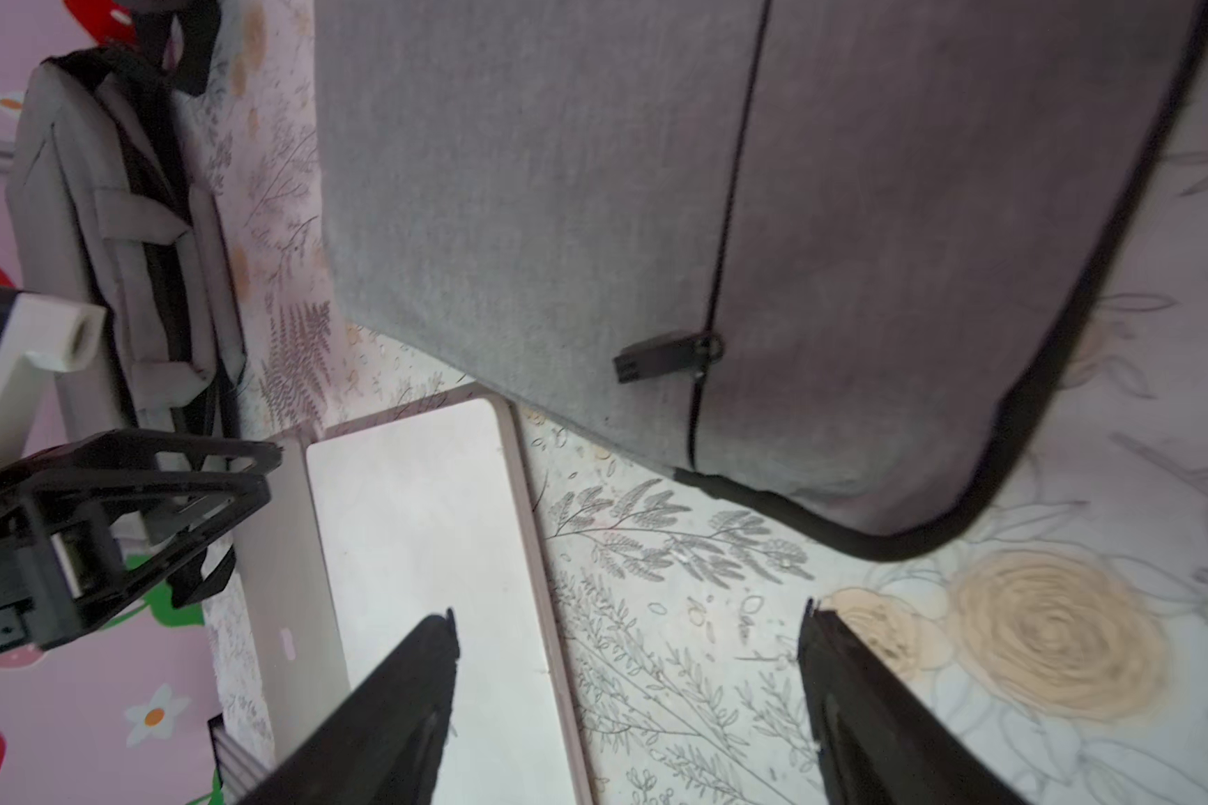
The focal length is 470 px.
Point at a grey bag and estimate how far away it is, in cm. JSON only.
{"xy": [784, 187], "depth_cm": 10.4}
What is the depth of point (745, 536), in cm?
15.5
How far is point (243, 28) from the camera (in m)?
0.34
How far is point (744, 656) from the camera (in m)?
0.16
